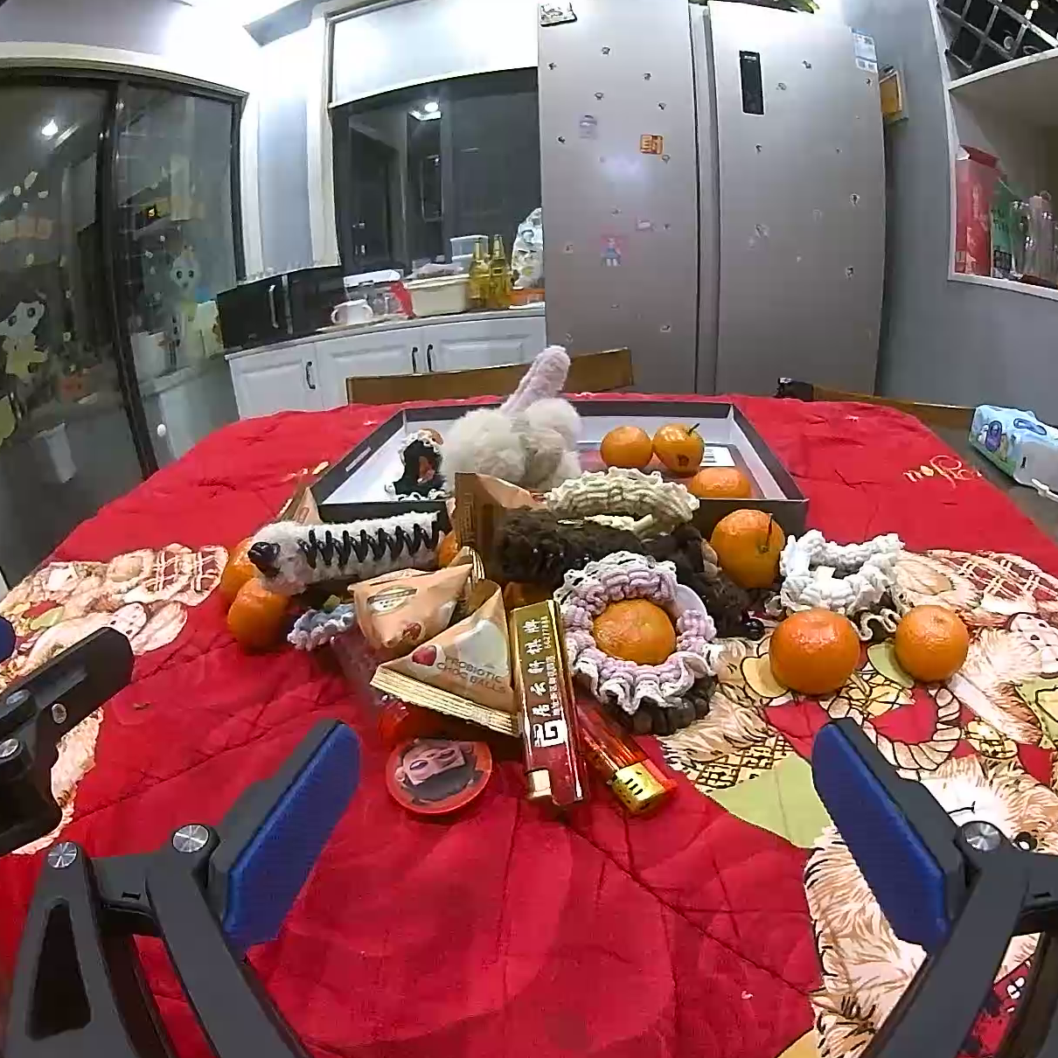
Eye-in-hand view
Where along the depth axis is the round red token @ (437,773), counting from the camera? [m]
Approximately 0.171 m.
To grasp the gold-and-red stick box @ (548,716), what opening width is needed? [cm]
About 1.9 cm across.
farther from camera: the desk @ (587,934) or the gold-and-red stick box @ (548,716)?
I think the gold-and-red stick box.
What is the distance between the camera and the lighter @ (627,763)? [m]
0.171 m.
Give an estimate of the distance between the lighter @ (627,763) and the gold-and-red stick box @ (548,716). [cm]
Approximately 3.1 cm.
